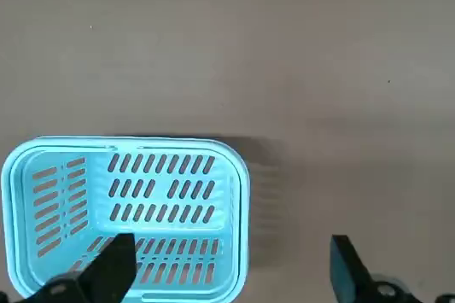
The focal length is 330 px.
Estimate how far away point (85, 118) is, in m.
0.594
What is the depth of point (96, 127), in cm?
59.6
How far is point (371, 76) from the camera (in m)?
0.588
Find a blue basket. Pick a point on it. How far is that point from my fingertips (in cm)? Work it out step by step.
Where the fingertips would meet: pixel (234, 240), depth ≈ 15.6 cm
Blue basket: pixel (131, 218), depth ≈ 61.9 cm
Ahead = object depth − fingertip depth = 61.9 − 15.6 = 46.3 cm
Right of the fingertips ≈ -21.8 cm
Down from the fingertips ≈ 10.9 cm
Straight-line distance = √(ahead² + right² + down²) = √(46.3² + (-21.8)² + 10.9²) = 52.3 cm
